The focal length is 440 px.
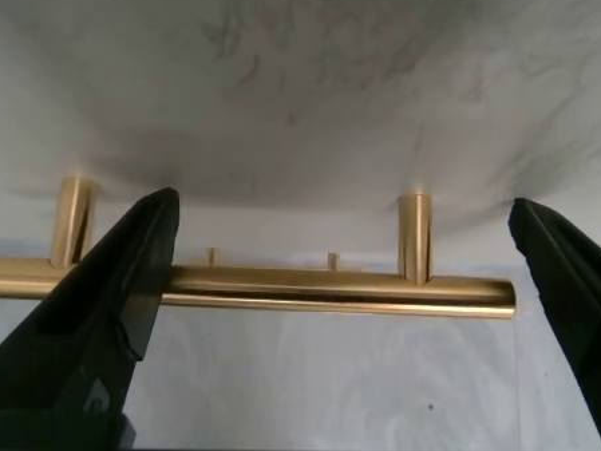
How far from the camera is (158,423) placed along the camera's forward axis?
1.533 ft

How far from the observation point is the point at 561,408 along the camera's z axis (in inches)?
18.63

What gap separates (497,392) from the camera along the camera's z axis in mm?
473

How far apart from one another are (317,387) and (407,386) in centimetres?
9.7

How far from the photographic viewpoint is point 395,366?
18.67 inches

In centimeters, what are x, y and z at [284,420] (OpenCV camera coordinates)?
(-1.7, 21.0, 47.2)

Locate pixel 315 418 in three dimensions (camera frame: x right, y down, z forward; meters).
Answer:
(0.016, 0.207, 0.472)

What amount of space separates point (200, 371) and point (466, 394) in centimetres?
28.9

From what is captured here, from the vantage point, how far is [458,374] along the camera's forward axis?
47.3 centimetres

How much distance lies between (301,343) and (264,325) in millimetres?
45

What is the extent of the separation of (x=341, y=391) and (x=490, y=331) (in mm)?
177

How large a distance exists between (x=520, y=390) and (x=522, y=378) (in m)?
0.013

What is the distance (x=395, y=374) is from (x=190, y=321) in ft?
0.750

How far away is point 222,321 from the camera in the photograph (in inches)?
18.79

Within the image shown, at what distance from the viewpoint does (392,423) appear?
471 mm

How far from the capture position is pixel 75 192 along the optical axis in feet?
0.449

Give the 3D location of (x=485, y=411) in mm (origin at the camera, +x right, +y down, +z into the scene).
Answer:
(202, 203, 471)

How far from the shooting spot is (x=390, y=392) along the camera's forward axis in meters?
0.473
